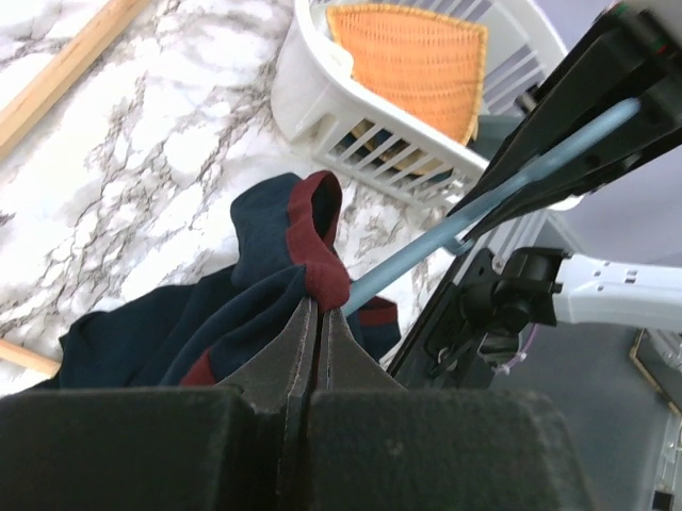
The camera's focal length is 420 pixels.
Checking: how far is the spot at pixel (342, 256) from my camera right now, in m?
0.507 meters
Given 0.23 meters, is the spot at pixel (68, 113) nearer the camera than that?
No
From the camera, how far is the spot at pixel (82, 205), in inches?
15.1 inches
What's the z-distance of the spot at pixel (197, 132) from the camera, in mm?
457 millimeters
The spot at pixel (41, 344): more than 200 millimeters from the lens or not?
Yes
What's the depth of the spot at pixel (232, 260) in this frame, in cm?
44.0 centimeters
